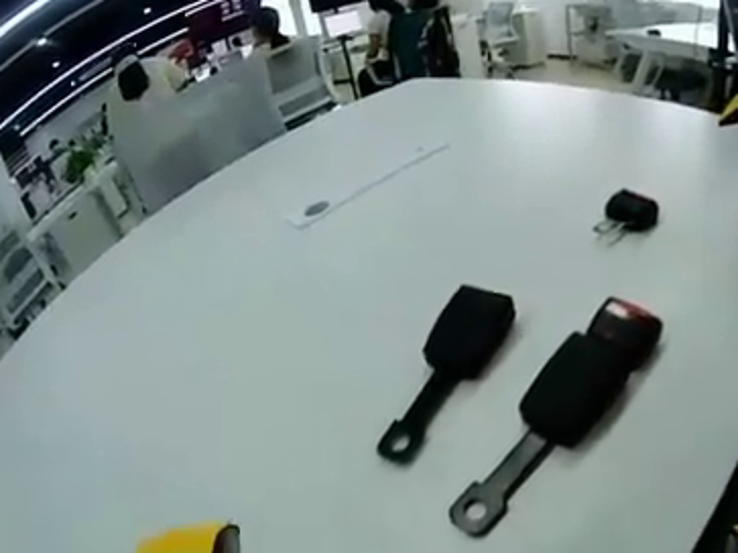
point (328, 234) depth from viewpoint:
56 centimetres
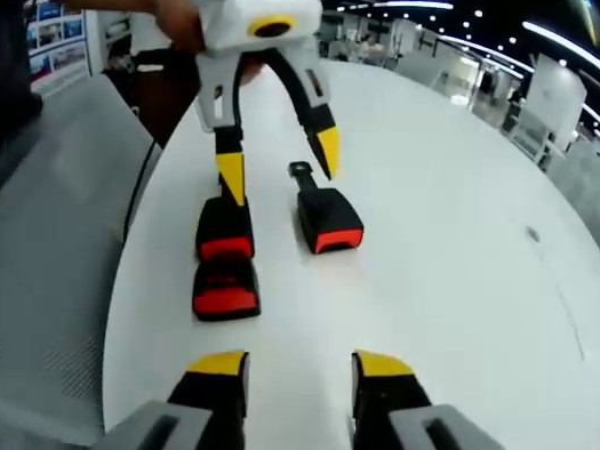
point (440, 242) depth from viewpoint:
25 centimetres
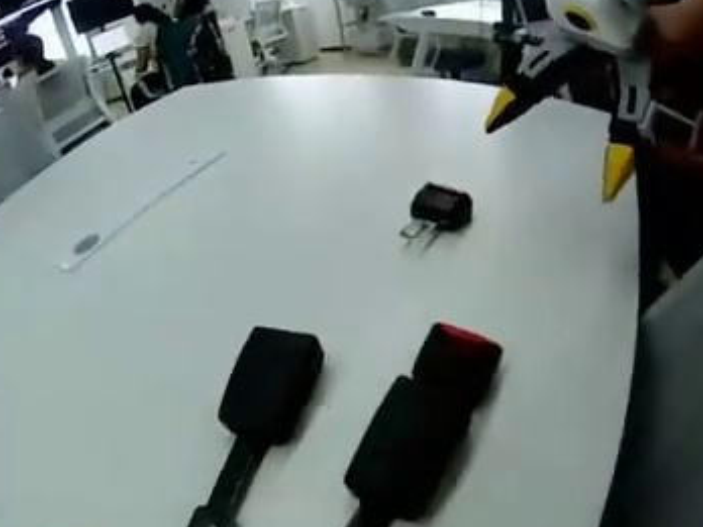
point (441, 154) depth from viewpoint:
53 centimetres
